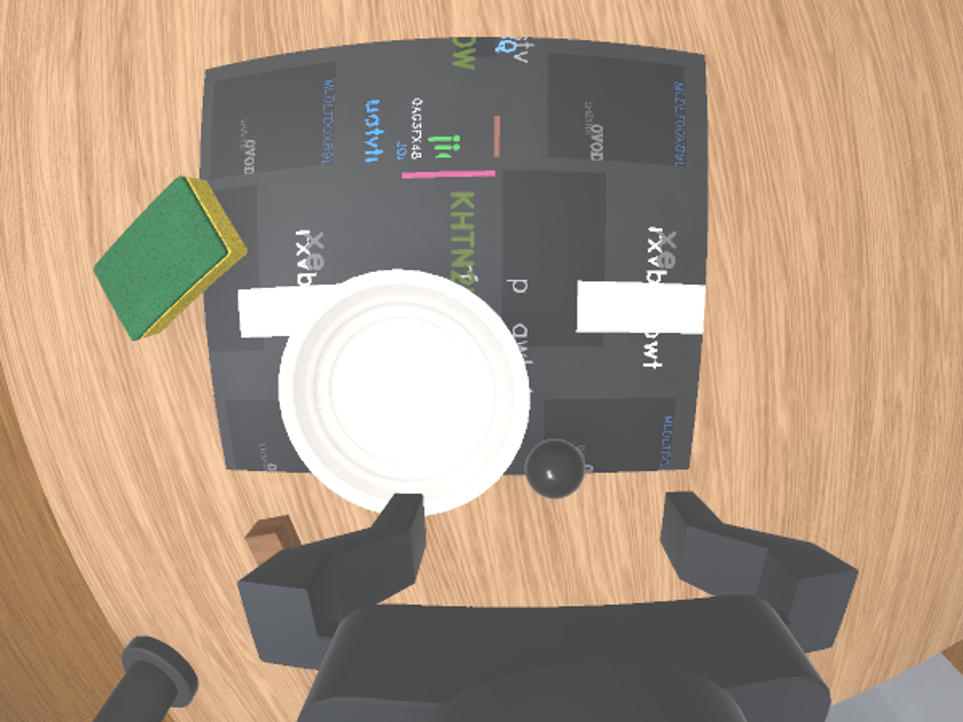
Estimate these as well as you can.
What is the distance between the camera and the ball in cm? 32.1 centimeters.
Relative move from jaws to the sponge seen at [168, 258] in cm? Left 23.2 centimeters, up 9.0 centimeters, forward 15.3 centimeters.
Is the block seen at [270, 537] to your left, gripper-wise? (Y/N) Y.
